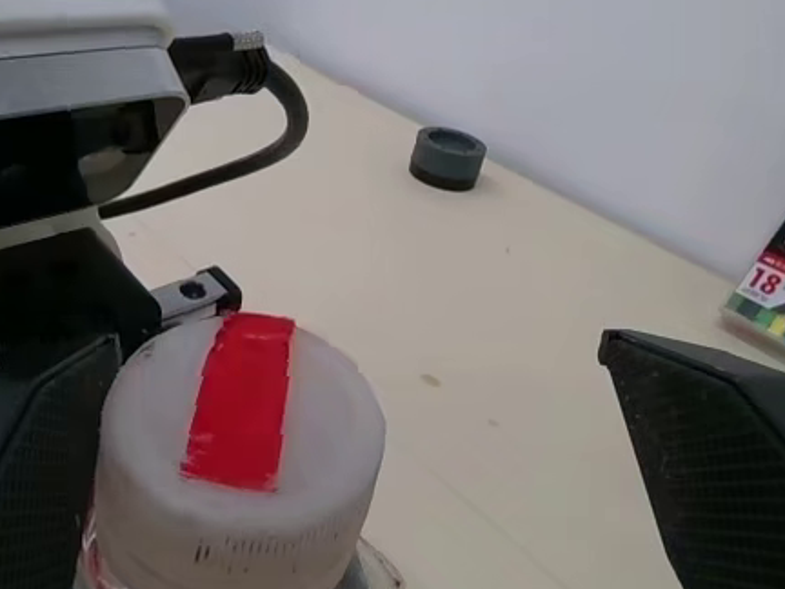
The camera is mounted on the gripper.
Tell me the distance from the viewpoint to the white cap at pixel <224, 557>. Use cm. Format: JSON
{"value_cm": 8.7}

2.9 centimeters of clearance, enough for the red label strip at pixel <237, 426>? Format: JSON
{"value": true}

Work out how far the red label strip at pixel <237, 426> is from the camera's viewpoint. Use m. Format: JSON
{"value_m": 0.094}

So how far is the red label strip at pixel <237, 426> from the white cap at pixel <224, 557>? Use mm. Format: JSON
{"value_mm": 16}

